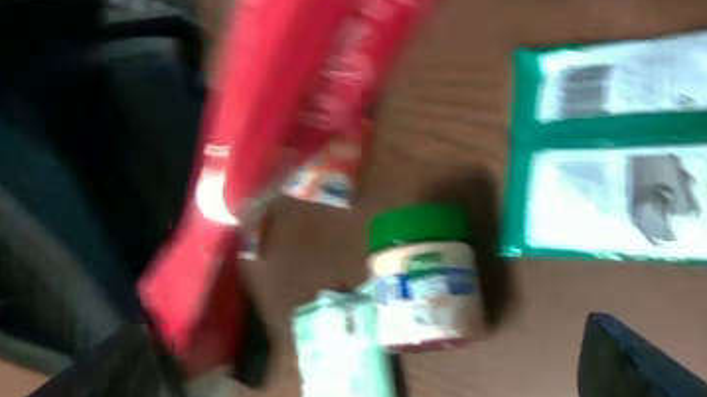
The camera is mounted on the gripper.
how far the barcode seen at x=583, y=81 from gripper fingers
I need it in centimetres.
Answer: Approximately 34.4 cm.
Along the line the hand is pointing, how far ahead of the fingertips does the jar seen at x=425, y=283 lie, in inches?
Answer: Approximately 9.5 in.
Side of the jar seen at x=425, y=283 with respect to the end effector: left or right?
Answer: Right.
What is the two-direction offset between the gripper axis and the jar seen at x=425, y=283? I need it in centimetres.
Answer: 4.0 cm right; 16.5 cm down.
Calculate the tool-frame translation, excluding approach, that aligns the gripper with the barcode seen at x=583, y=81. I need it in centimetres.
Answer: 14.0 cm right; 6.2 cm down.
